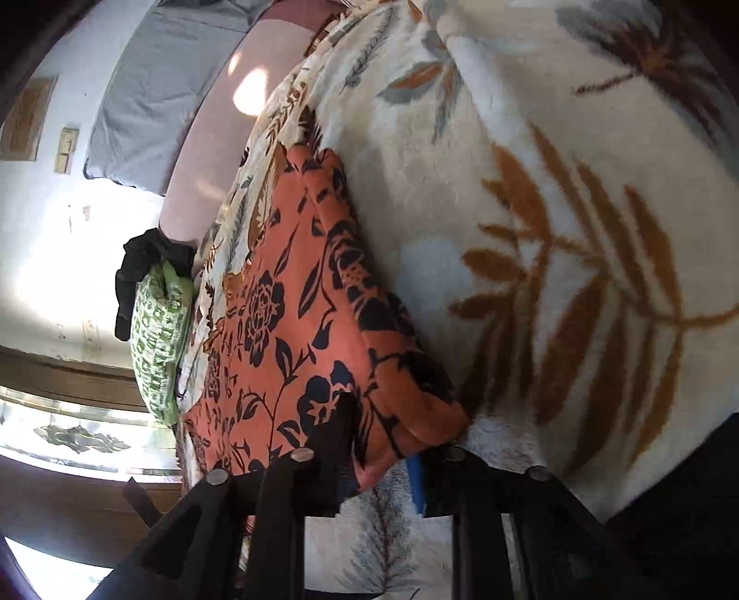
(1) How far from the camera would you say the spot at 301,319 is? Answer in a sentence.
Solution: It's roughly 0.159 meters from the lens.
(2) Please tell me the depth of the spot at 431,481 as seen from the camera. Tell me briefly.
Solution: 0.073 meters from the camera.
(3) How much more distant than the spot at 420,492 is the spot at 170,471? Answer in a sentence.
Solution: Depth difference is 0.817 meters.
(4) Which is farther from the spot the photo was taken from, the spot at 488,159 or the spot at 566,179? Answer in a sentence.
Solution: The spot at 488,159 is further away.
